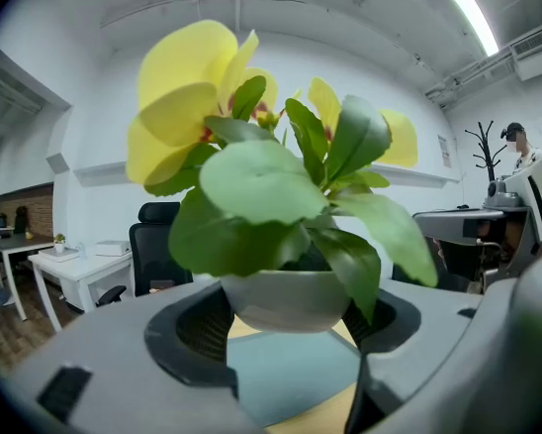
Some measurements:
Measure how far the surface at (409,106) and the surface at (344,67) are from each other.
Approx. 119 cm
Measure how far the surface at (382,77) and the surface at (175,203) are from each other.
Approx. 288 cm
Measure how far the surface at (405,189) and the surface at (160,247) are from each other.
Approx. 263 cm
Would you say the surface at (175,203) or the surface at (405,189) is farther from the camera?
The surface at (405,189)
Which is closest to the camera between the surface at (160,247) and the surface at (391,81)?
The surface at (160,247)
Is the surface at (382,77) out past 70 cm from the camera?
Yes
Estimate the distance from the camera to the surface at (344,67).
Approx. 113 cm
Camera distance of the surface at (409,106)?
Approx. 129 cm
